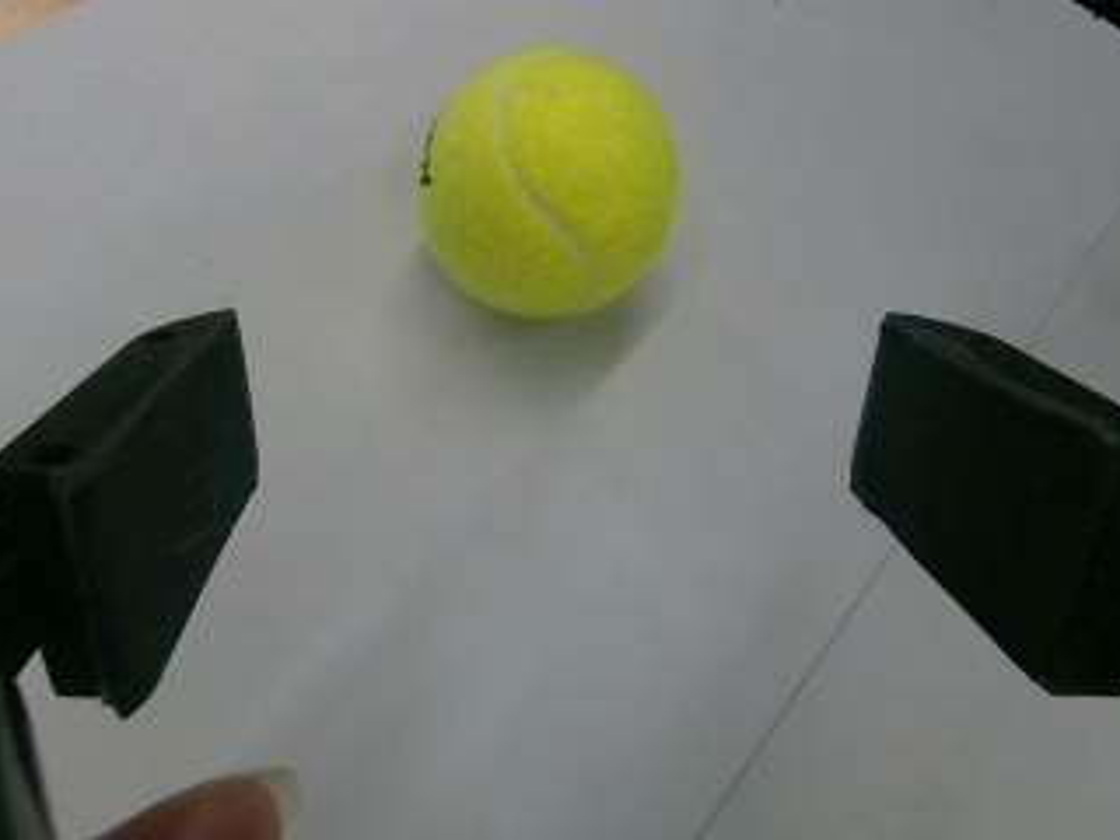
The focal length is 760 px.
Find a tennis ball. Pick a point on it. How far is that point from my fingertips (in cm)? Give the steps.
Where the fingertips would meet: at (541, 387), depth ≈ 10.8 cm
Tennis ball: at (547, 176), depth ≈ 16.9 cm
Forward = object depth - fingertip depth = 16.9 - 10.8 = 6.1 cm
Right of the fingertips ≈ 0.4 cm
Down from the fingertips ≈ -5.0 cm
Straight-line distance = √(forward² + right² + down²) = √(6.1² + 0.4² + (-5.0)²) = 7.9 cm
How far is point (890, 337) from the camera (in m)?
0.093
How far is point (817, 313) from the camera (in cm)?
23.4
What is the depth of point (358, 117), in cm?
24.4
